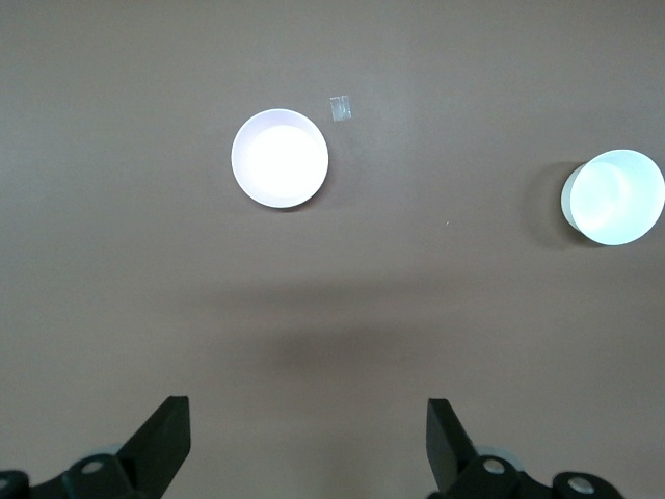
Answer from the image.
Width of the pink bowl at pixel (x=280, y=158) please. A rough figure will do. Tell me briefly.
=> roughly 5 inches
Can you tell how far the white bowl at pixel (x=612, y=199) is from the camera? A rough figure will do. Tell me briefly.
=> Around 21 inches.
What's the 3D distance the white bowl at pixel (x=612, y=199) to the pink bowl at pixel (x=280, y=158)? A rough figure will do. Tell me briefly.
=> ~18 inches
